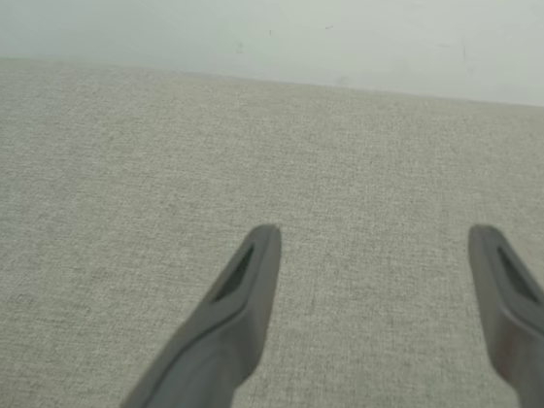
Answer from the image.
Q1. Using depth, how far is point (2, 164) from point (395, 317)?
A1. 0.255 m

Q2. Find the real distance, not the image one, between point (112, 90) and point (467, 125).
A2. 0.279 m

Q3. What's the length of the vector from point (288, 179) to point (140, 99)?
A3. 0.156 m

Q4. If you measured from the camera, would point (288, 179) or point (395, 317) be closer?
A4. Point (395, 317)

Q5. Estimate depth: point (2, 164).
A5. 0.323 m

